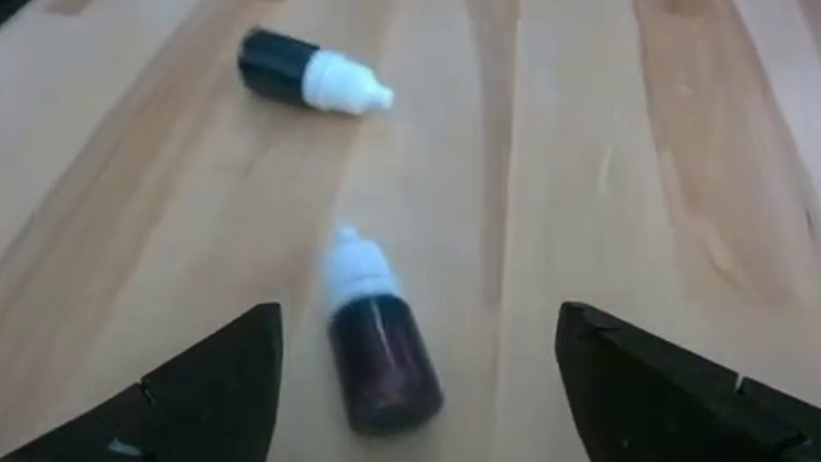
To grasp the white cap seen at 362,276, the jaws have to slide left.
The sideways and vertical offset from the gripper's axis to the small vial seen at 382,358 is 0.9 cm to the left and 0.8 cm down.
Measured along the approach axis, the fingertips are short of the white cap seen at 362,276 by 2.3 cm.
